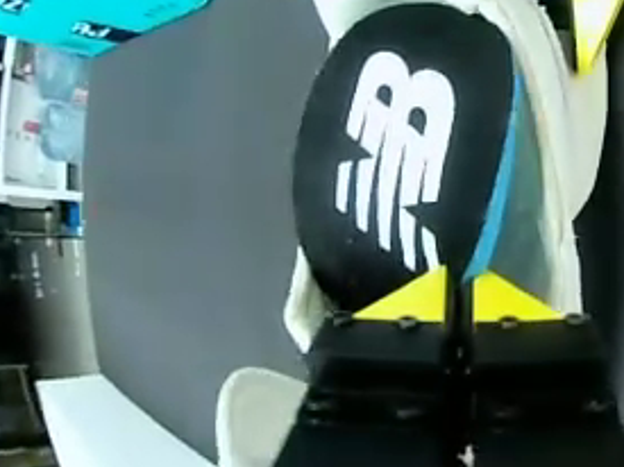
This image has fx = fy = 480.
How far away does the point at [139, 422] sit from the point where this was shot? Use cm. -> 47 centimeters
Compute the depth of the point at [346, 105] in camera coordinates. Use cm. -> 13 centimeters
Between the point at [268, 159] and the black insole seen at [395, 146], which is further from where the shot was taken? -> the point at [268, 159]
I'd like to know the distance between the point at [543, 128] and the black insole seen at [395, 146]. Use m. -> 0.04 meters
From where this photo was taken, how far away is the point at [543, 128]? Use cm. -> 12 centimeters
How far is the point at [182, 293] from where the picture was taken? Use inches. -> 16 inches
